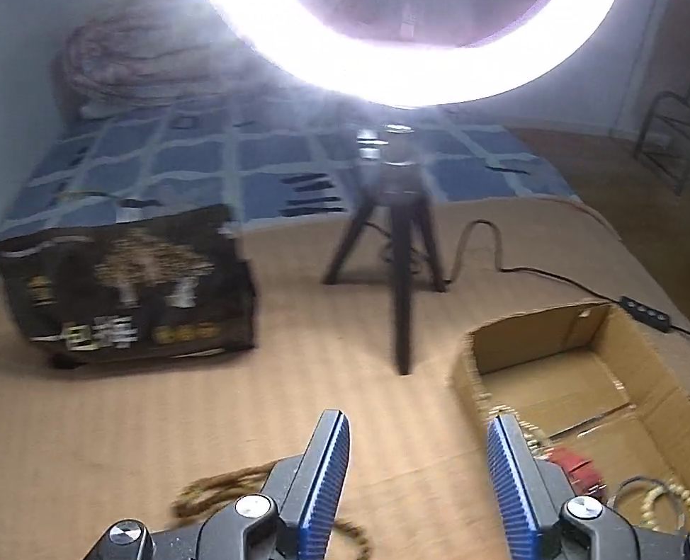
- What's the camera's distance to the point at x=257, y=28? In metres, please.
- around 0.229 metres
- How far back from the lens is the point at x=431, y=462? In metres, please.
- around 0.303 metres
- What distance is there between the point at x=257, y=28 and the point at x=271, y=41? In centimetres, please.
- around 1.2 centimetres
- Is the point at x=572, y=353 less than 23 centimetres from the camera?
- no
